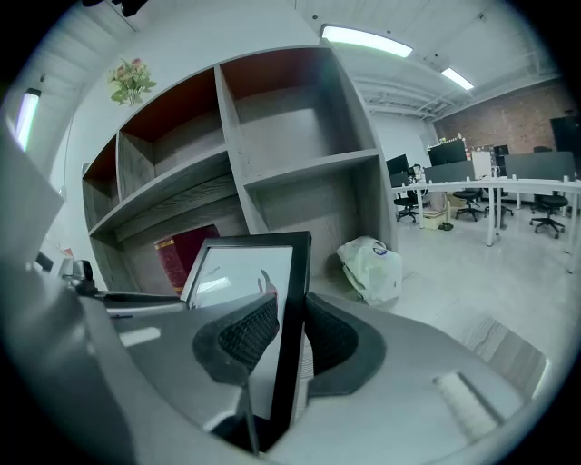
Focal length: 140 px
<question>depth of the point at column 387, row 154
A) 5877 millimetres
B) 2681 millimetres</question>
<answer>B) 2681 millimetres</answer>
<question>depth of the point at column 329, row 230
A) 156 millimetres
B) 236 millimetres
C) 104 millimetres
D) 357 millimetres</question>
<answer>D) 357 millimetres</answer>
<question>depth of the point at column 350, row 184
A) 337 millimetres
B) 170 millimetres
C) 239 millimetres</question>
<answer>A) 337 millimetres</answer>
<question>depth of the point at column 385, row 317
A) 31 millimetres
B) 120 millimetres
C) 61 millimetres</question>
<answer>C) 61 millimetres</answer>
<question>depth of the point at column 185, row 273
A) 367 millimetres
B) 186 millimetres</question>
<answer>B) 186 millimetres</answer>
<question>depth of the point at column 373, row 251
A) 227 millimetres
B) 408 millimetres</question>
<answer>A) 227 millimetres</answer>
